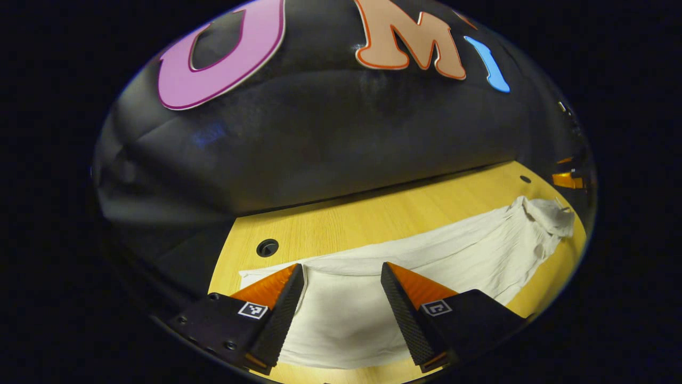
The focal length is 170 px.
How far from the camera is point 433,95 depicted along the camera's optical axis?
0.195 m

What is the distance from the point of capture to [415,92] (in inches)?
7.56

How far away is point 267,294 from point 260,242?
0.730 feet

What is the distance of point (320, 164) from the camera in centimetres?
27.6

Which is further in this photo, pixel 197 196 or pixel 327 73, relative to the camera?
pixel 197 196

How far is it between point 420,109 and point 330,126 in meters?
0.146

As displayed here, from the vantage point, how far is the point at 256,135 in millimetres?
217

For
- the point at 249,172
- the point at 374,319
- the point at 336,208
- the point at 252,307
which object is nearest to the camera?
the point at 252,307

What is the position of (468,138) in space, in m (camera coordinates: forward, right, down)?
(0.261, 0.262, -0.132)

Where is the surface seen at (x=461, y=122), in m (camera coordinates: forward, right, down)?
(0.234, 0.227, -0.156)

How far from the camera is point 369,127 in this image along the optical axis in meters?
0.237

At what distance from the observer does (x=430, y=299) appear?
0.077 meters

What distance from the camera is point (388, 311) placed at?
15.9cm

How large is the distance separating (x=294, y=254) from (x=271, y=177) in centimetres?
15.3

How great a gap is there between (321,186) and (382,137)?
0.484 feet

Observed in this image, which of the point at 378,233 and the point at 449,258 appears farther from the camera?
the point at 378,233

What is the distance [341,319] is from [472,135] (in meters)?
0.426

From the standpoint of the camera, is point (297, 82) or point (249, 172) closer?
point (297, 82)

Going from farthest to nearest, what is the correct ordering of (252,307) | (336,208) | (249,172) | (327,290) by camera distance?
(336,208), (249,172), (327,290), (252,307)

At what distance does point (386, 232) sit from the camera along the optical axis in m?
0.274

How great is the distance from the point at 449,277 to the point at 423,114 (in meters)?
0.283

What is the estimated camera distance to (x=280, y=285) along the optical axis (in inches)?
4.17

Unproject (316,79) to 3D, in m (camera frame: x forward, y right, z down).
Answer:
(0.170, -0.032, -0.168)
